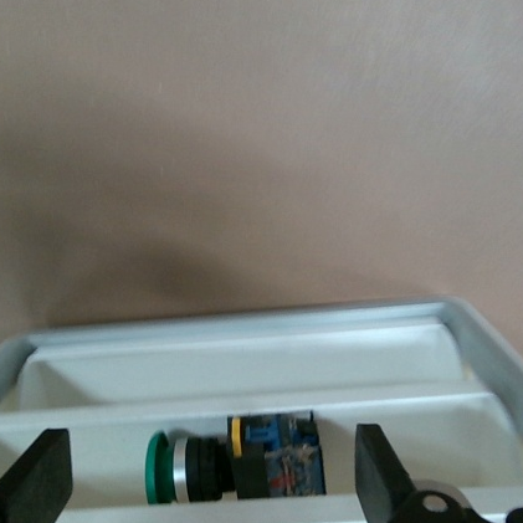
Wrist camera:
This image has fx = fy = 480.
### Estimate the sideways and vertical offset of the green-capped button at [235, 459] from the gripper's line of sight. Round it.
0 in right, 1 in down

### From the wrist camera view, how far is the white drawer tray at [95, 442] from the fingertips? Round it.
around 4 in

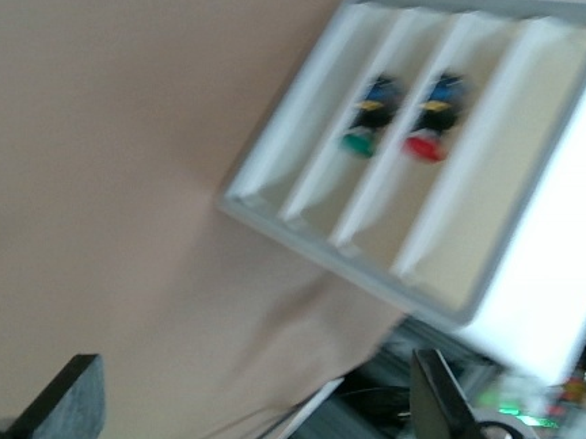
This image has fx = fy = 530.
### Estimate the sideways and vertical offset of the like green-capped button at [361, 142] from the gripper's line of sight. Round it.
3 in right, 2 in up

